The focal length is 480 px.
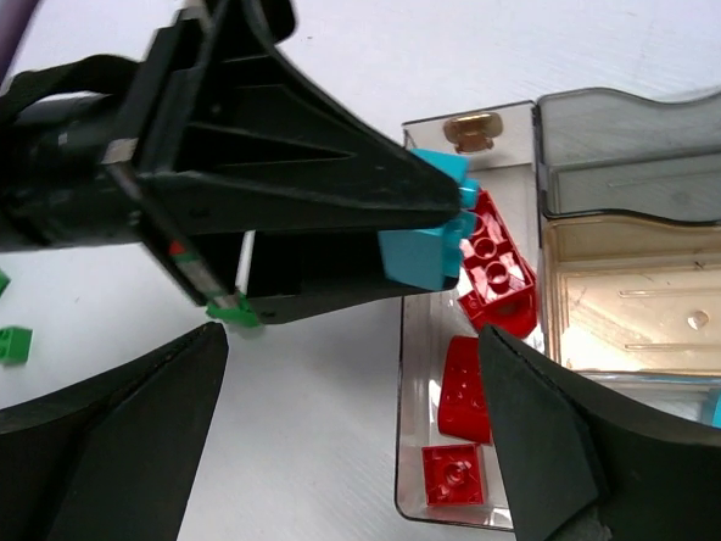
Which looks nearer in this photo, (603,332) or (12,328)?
(603,332)

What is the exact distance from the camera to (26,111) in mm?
171

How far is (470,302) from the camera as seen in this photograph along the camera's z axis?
291mm

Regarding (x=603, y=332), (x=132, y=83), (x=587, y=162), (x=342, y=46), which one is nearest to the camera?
(x=132, y=83)

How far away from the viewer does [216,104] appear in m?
0.151

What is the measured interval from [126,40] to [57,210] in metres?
0.489

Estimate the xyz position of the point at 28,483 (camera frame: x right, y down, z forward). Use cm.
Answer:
(-4.6, 2.9, 6.5)

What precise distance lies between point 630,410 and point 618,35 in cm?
34.3

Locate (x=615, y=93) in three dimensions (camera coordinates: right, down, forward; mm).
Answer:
(141, -98, 261)

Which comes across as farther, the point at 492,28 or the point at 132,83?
the point at 492,28

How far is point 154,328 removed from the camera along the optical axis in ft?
1.344

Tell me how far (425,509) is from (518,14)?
0.360m

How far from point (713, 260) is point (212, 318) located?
0.332 m

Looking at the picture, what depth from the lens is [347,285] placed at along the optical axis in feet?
0.543

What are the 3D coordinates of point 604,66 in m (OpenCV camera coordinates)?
(0.171, -0.143, 0.330)

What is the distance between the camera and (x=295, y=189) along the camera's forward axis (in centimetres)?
12.8

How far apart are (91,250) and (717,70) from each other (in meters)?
0.532

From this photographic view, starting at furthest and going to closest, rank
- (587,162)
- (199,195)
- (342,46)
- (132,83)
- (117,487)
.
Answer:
(342,46) > (587,162) > (132,83) > (199,195) > (117,487)

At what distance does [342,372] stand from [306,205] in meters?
0.222

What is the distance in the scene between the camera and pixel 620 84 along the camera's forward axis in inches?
12.67

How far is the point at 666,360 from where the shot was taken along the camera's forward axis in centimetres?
26.0

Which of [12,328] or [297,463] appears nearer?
[297,463]

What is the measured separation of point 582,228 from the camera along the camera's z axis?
24.6 cm
